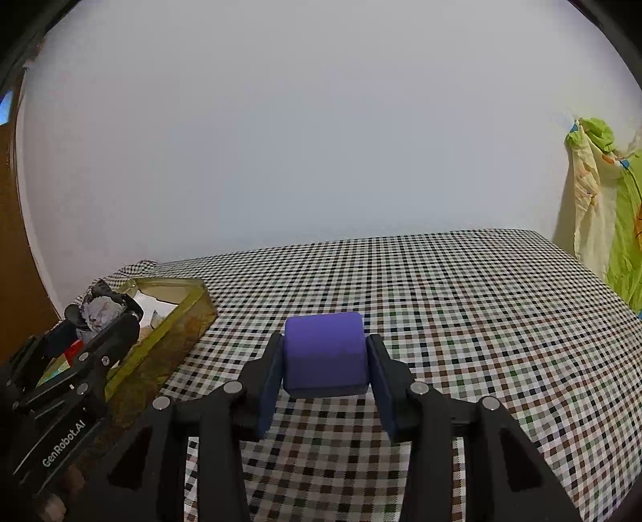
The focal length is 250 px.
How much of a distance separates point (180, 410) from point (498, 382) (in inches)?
9.51

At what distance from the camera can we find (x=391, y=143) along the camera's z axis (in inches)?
15.15

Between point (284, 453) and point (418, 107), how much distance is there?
0.520 metres

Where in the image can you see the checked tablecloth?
[462, 313]

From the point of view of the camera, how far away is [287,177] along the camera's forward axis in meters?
0.448

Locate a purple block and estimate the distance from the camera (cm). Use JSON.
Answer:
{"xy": [325, 353], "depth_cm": 10.8}

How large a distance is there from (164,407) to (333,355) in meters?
0.075

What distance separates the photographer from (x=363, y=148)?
1.283 ft

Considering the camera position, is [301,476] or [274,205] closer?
[301,476]

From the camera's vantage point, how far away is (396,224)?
47.3cm

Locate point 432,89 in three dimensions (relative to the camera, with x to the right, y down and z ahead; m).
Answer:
(0.204, -0.334, 0.328)

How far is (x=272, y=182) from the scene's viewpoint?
45.7 cm

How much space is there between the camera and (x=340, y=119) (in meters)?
0.368

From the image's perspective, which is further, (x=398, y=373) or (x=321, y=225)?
(x=321, y=225)

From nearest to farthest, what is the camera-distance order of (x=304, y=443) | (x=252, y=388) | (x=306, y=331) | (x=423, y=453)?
(x=423, y=453) < (x=252, y=388) < (x=306, y=331) < (x=304, y=443)

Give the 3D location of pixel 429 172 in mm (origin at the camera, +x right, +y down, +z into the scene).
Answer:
(209, -191, 414)

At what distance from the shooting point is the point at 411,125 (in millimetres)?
368

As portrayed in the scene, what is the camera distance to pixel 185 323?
0.263 meters

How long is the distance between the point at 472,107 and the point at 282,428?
0.587 meters
